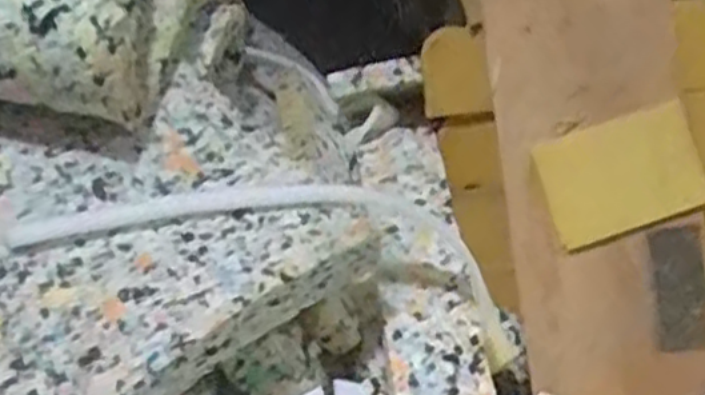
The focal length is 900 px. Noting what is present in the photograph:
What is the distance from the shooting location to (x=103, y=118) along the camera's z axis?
94.2 centimetres

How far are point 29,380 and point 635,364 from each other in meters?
0.730

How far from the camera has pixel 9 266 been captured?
865 mm

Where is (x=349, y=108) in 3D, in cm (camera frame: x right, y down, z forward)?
(-0.4, -13.0, 131.7)

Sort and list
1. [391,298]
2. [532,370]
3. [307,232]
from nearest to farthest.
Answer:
[307,232] < [391,298] < [532,370]

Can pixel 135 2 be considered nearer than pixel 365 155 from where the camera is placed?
Yes

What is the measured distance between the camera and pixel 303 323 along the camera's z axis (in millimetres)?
979

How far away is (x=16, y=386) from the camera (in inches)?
30.66

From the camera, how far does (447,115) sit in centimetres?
123.5

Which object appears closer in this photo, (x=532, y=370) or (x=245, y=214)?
(x=245, y=214)

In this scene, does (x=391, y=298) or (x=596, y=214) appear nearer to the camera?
(x=391, y=298)

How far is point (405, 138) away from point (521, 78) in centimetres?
20.0

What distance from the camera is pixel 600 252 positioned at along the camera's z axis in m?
1.152

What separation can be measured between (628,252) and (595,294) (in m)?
0.075

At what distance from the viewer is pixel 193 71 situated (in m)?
1.135

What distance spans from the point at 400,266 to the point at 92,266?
1.167ft

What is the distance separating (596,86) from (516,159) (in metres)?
0.142

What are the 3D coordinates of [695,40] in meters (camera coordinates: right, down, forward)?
(0.457, -0.209, 1.191)

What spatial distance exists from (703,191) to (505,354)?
346mm

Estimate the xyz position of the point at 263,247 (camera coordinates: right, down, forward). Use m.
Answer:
(-0.088, 0.050, 0.893)

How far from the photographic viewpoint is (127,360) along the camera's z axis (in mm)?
791

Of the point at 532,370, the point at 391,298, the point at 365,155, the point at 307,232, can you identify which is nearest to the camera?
the point at 307,232

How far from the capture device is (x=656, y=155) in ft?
3.884
